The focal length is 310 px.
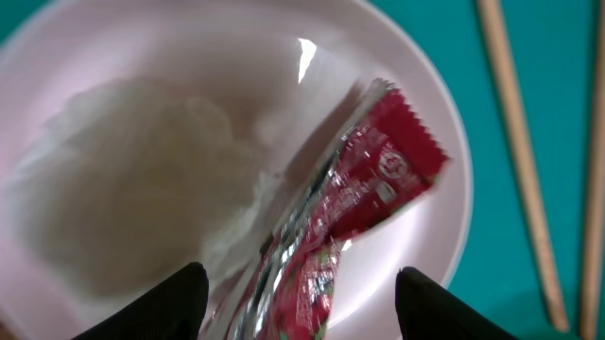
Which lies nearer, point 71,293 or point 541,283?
point 71,293

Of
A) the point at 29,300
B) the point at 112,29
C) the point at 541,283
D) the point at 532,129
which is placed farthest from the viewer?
the point at 541,283

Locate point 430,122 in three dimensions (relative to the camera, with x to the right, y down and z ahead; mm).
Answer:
(50, -19, 120)

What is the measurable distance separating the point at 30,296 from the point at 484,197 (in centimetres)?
20.0

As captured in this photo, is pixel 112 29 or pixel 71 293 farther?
pixel 71 293

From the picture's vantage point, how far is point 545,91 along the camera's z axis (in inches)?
5.45

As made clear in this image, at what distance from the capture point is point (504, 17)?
0.125m

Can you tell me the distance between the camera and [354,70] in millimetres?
118

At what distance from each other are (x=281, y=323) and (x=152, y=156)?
9.1cm

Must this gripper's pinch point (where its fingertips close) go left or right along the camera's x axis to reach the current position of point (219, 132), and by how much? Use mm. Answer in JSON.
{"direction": "left", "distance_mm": 32}

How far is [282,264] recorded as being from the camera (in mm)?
104

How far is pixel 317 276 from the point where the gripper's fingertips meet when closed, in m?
0.051

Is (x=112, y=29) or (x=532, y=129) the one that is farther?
(x=532, y=129)

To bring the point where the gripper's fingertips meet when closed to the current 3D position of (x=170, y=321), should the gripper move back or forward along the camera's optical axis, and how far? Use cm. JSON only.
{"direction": "back", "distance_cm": 2.4}

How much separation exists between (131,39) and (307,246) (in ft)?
0.288

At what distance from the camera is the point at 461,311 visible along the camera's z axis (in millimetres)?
65

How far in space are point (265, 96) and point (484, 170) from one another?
110 mm

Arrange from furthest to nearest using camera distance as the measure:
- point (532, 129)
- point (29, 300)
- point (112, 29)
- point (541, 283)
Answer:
1. point (541, 283)
2. point (532, 129)
3. point (29, 300)
4. point (112, 29)

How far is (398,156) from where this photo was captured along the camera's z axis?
0.318 ft

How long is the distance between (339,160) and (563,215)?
0.145 m

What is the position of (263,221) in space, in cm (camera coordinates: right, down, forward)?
(-1.8, 2.2, 13.6)

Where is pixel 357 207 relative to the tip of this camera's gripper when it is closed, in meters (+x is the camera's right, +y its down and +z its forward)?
(0.019, -0.021, 0.009)

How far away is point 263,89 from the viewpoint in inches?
4.67

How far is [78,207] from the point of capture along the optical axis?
0.118 metres

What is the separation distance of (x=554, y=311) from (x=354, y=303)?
0.124 metres

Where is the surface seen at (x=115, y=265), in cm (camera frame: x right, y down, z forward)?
(-8.1, 4.1, 13.1)

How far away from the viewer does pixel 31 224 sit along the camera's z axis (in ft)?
0.362
